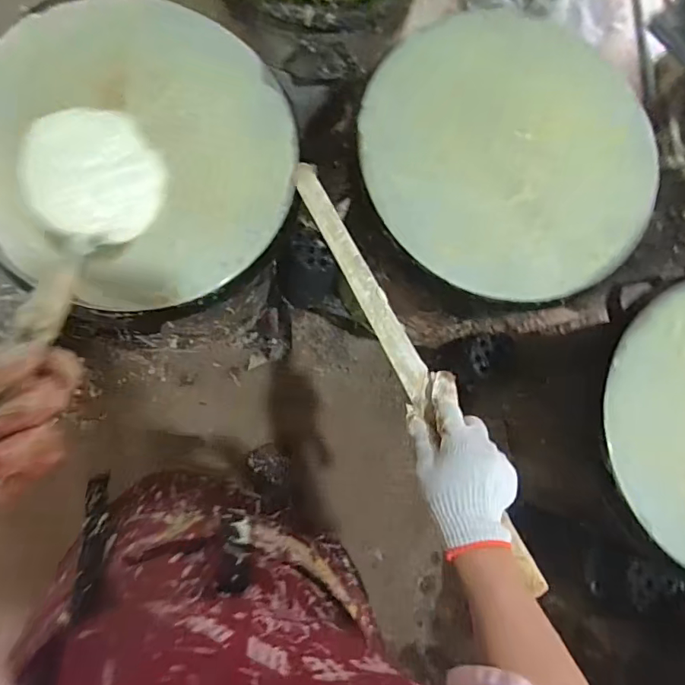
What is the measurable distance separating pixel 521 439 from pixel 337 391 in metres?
0.560

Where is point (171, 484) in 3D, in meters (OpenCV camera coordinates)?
(-0.247, 0.205, 0.705)

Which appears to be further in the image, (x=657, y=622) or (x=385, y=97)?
(x=657, y=622)

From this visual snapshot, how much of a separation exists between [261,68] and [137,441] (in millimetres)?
964

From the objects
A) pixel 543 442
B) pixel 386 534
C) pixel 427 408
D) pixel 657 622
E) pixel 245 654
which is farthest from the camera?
pixel 386 534

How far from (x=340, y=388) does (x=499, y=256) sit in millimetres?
821

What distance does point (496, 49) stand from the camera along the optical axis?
0.684 metres

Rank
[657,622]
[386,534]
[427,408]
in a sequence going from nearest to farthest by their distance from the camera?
[427,408], [657,622], [386,534]

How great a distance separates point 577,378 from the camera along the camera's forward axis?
882mm

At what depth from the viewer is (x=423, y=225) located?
631mm

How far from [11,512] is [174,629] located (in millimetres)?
1046

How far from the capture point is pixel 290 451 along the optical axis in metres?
1.393

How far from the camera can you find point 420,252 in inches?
24.67

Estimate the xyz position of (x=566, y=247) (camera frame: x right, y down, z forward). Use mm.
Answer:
(286, -121, 656)

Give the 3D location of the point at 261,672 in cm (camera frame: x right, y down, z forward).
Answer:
(-4.5, 18.1, 27.0)

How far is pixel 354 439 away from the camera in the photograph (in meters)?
1.403

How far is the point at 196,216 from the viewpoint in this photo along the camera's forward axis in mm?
606

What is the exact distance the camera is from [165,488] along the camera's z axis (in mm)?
695

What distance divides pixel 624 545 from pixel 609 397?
31.4cm

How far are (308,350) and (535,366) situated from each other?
64.2 centimetres

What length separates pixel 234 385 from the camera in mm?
1351

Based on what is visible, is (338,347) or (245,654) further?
(338,347)

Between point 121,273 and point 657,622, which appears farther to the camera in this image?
point 657,622
